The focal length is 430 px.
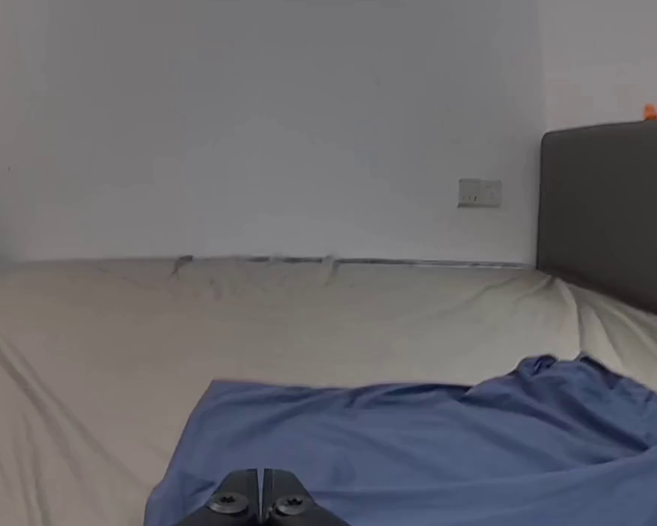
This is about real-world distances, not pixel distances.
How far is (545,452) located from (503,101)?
4.466 feet

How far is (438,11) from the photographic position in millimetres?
1366

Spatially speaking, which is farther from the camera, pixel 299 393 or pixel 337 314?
pixel 337 314

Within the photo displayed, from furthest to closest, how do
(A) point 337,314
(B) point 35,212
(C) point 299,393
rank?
(B) point 35,212
(A) point 337,314
(C) point 299,393

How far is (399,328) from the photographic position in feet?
2.722

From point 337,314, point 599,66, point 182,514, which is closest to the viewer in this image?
point 182,514

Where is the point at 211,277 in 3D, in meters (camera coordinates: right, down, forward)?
(-0.333, 0.042, 1.183)

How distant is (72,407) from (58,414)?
0.026 meters

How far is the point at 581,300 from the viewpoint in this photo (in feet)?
3.493

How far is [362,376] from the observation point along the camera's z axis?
0.621 meters

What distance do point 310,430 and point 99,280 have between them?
0.932 m

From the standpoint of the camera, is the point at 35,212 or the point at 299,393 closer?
the point at 299,393

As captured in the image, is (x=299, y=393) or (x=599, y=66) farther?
(x=599, y=66)

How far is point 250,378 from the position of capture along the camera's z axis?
59.8cm

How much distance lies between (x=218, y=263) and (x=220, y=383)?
0.842m

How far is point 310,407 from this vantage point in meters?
0.528

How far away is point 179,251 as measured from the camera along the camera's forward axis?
56.54 inches

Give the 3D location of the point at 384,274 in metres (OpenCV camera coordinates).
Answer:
(0.172, 0.035, 1.290)

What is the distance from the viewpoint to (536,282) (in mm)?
1254

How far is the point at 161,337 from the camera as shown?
2.384 feet

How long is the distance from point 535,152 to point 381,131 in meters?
0.605

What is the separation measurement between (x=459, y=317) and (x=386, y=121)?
0.800 m

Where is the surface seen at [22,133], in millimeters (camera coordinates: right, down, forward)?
(-1129, -516, 1275)
